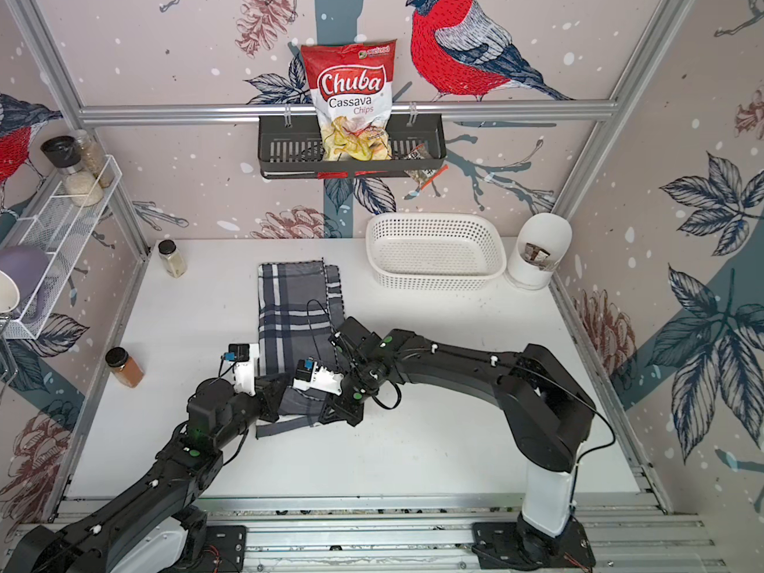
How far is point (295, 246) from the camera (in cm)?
125.0
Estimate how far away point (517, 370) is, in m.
0.52
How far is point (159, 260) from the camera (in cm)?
113.1
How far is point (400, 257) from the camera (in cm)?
120.0
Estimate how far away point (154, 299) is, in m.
1.12
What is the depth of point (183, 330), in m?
1.05
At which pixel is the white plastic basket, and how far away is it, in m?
(404, 251), 1.210 m
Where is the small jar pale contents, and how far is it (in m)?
(174, 265), 1.130 m
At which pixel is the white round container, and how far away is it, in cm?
(541, 242), 106.8 cm
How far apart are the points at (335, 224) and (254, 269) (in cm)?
27.1
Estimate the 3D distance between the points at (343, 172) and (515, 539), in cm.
77.1
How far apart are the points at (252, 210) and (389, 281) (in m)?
0.44
